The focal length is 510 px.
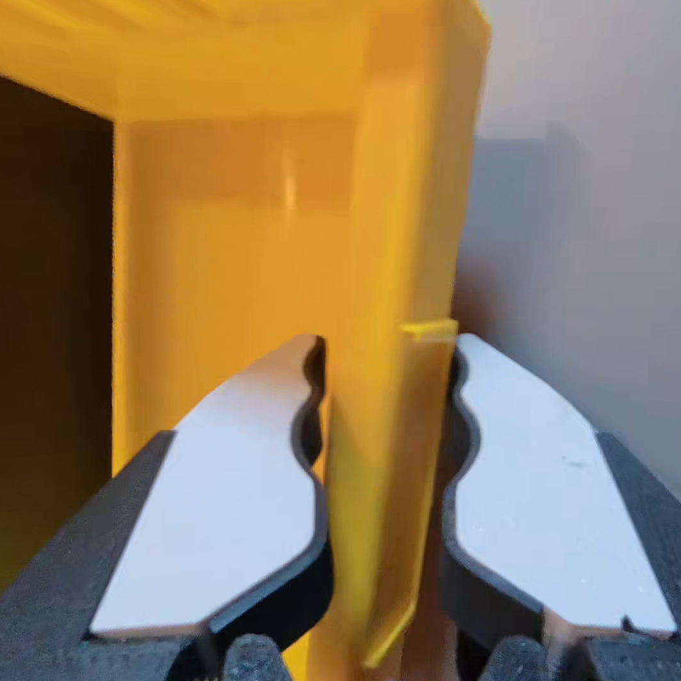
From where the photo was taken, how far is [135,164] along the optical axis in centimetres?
19.2

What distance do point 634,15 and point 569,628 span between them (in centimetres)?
12.9

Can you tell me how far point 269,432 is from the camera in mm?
94

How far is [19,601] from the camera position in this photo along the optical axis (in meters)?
0.067

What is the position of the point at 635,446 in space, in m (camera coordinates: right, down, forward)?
(0.075, 0.027, 0.120)

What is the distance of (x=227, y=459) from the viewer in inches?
3.48

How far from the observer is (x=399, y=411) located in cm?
10.4

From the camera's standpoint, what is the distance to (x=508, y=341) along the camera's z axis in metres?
0.137

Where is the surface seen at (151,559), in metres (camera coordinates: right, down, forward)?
(-0.025, 0.031, 0.071)

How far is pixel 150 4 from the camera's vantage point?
0.118 m

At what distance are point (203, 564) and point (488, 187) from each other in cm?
11.4

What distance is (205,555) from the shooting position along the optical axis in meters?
0.071

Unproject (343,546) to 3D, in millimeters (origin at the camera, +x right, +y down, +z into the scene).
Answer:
(2, 47, 112)

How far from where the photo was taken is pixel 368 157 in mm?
100
